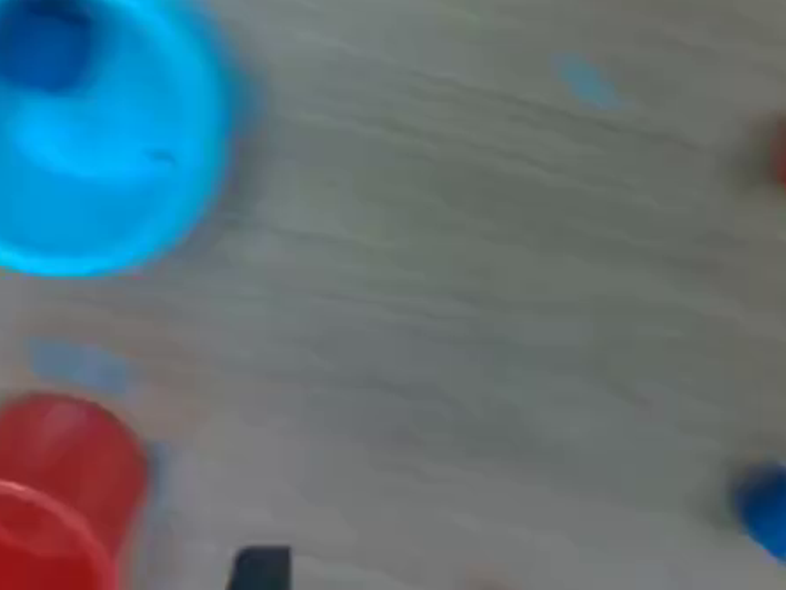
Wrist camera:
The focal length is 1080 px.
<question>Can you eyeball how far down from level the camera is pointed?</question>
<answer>about 63 deg</answer>
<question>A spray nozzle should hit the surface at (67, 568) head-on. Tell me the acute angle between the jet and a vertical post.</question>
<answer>about 87 deg</answer>
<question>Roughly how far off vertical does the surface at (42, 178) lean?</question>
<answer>about 3 deg</answer>
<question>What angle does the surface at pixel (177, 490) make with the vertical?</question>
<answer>about 90 deg</answer>
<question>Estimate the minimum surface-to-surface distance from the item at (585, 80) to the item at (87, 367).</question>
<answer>about 21 centimeters</answer>
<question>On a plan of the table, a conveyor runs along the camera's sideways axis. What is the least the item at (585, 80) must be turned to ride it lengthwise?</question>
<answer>about 44 deg</answer>
